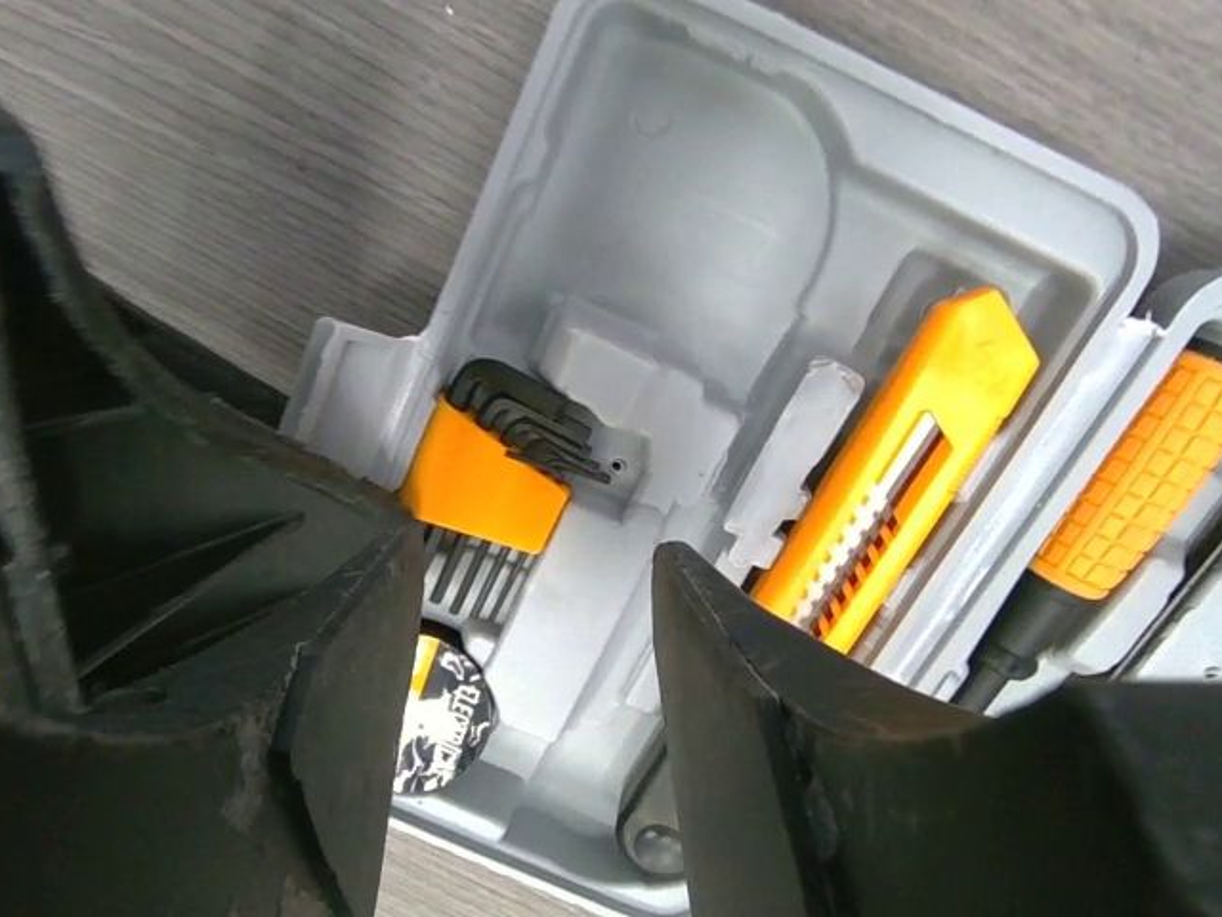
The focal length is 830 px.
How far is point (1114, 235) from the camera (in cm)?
15.0
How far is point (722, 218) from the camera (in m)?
0.171
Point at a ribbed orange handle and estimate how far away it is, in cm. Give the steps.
Pixel: (1161, 459)
Opposite edges: (1116, 447), (1189, 500)
Size in pixels = sqrt((1189 - 1116)^2 + (500 - 447)^2) = 90 px
True size ≈ 1.7 cm
Depth = focal length * true size / size in pixels = 830 * 1.7 / 90 = 15.7 cm
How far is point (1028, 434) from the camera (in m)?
0.161
